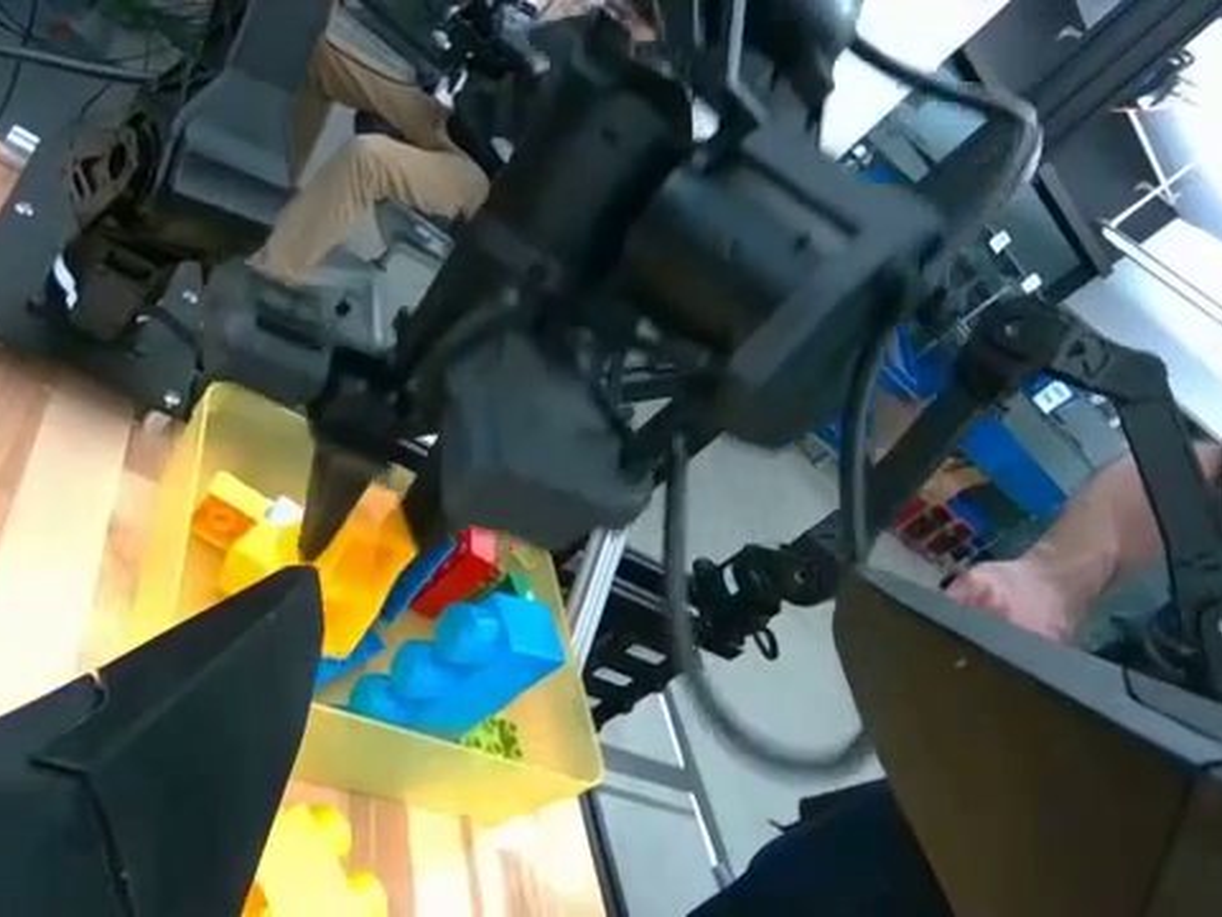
Guess how far the yellow tray is from the lens. In cm, please. Roughly is fine.
=> roughly 47 centimeters
Whats the length of the block at pixel (462,673)
In cm, please. Roughly is fine.
=> roughly 9 centimeters
Checking: how far is the yellow tray at pixel (245,436) from the block at pixel (462,673), in cm? Roughly is fine.
=> roughly 20 centimeters
